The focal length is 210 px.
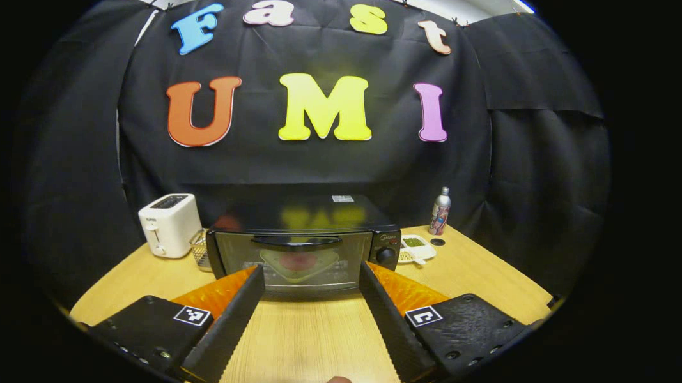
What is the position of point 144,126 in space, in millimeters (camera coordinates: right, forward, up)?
(-682, 428, 256)

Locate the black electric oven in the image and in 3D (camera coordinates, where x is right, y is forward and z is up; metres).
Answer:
(305, 247), at (-0.048, 0.272, -0.089)

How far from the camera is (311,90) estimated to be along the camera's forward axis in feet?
1.88

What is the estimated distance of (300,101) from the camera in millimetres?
577

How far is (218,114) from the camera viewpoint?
0.52m

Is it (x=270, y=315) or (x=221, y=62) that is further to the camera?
(x=221, y=62)

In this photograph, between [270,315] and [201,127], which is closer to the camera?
[270,315]

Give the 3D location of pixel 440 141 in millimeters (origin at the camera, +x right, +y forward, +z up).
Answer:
(400, 719, 216)

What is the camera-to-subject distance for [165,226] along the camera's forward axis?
34.6cm

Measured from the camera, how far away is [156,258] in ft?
1.04

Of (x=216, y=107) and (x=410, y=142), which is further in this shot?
(x=410, y=142)

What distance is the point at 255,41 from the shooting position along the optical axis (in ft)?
1.50

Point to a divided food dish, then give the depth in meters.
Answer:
(416,248), 0.492 meters

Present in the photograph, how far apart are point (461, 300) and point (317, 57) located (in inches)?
29.19

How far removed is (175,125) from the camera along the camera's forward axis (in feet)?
1.58

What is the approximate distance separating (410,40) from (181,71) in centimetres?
85.7

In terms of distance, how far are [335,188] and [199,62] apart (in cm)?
70.9

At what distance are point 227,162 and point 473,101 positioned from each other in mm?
1028

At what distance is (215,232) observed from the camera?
25.7cm

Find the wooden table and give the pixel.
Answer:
[305, 336]

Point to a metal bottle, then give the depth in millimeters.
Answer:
[440, 210], 597 millimeters

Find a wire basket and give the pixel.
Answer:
[199,247]

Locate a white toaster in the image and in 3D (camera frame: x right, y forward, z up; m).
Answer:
[168, 225], at (-0.406, 0.354, -0.100)
